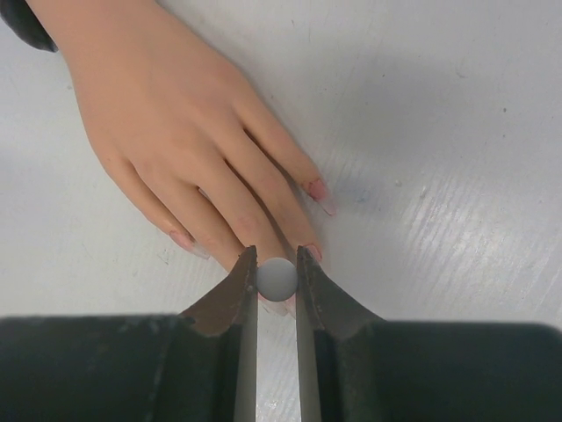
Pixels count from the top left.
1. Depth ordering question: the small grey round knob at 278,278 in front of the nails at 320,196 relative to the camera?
yes
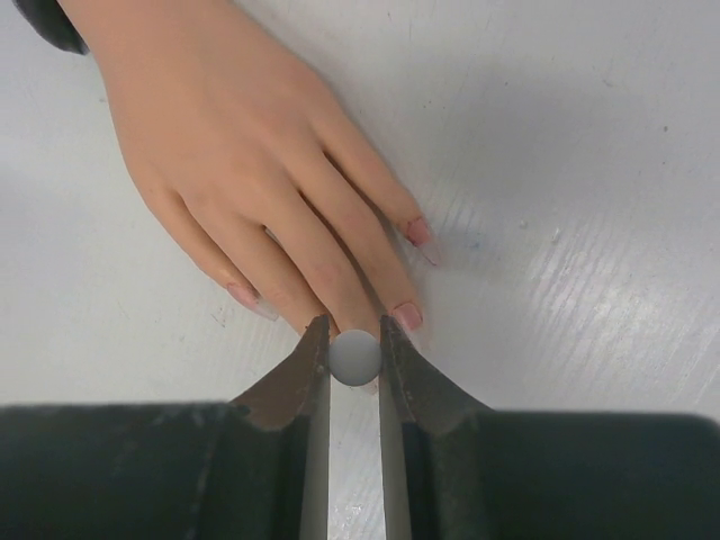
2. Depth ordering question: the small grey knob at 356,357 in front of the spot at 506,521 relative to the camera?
no
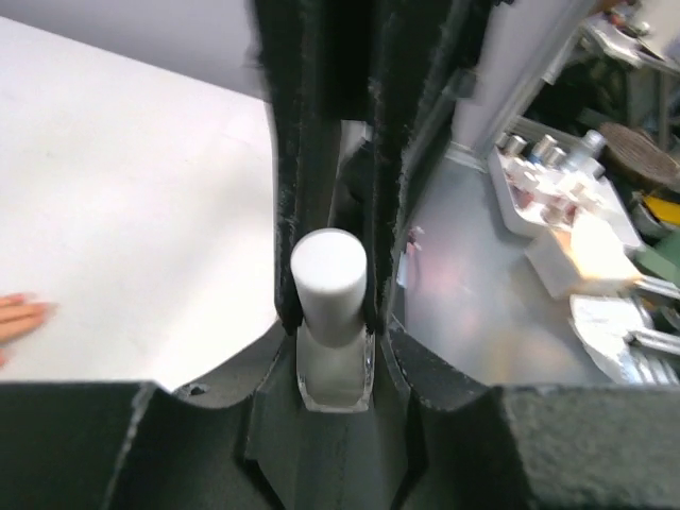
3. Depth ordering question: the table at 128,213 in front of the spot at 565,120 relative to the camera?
yes
